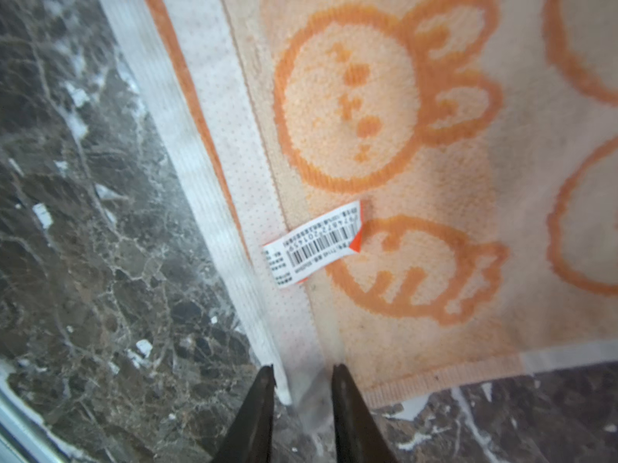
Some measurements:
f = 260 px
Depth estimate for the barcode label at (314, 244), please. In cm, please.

Depth: 9.3 cm.

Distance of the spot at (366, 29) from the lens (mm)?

Close to 76 mm.

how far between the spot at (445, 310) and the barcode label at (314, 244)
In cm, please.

That's roughly 5.6 cm.

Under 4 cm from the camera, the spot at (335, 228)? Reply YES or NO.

NO

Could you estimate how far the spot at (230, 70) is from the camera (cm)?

Approximately 8.1 cm.

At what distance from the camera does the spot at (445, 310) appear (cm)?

It's 10.0 cm away.

